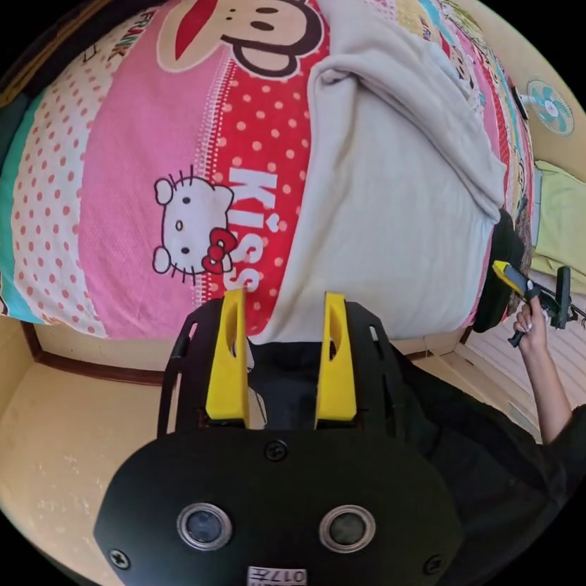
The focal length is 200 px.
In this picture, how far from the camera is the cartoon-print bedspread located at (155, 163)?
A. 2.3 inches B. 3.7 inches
B
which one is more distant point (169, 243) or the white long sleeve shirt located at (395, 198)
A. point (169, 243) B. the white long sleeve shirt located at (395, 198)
B
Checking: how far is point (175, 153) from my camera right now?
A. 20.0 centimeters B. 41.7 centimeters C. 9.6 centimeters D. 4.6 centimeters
C
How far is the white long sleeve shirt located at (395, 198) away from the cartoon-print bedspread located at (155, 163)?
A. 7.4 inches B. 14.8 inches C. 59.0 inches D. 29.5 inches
A
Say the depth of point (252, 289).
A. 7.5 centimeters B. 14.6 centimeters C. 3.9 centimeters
B
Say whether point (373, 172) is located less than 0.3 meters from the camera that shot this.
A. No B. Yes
B
